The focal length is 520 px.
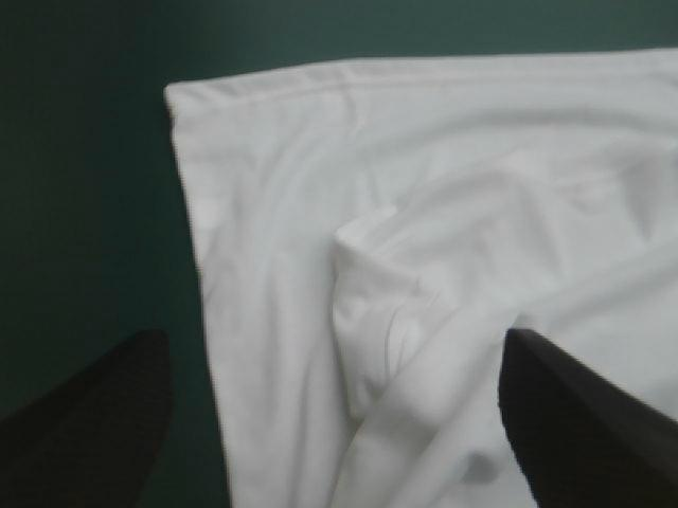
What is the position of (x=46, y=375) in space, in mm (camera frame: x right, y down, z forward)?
(-146, 74, 267)

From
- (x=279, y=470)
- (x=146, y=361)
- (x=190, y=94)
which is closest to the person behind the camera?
(x=146, y=361)

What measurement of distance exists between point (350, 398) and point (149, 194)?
0.165 metres

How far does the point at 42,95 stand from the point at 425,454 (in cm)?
30.6

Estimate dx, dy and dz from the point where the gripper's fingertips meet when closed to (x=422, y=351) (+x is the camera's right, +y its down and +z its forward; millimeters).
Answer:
(42, 30, 142)

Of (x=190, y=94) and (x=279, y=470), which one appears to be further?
(x=190, y=94)

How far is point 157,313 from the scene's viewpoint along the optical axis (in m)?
0.284

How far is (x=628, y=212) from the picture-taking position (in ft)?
1.134

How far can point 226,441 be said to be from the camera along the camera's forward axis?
0.853 ft

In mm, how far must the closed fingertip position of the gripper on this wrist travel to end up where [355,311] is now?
176

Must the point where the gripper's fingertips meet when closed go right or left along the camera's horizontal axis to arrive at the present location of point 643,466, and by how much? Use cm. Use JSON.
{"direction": "right", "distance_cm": 3.9}

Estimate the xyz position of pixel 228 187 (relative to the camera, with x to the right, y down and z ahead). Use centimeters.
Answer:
(-6.5, -2.4, 31.8)

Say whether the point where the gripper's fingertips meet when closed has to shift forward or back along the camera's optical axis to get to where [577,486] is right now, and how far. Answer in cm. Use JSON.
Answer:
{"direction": "back", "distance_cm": 3.3}

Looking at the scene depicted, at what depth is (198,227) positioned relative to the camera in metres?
0.304

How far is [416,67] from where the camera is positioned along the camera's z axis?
1.243ft

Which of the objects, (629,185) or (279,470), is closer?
(279,470)

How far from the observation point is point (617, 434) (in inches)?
2.99

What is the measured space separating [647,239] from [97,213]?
1.109ft

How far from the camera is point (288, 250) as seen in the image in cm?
30.9

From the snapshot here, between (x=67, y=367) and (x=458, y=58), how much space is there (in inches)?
12.65

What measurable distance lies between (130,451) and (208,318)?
0.187 meters

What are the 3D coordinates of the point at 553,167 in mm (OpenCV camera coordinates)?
(147, -41, 355)

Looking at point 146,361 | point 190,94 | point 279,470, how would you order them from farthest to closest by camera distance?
point 190,94, point 279,470, point 146,361

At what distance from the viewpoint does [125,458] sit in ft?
0.320

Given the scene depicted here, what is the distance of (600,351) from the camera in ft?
0.988

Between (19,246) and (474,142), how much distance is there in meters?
0.284
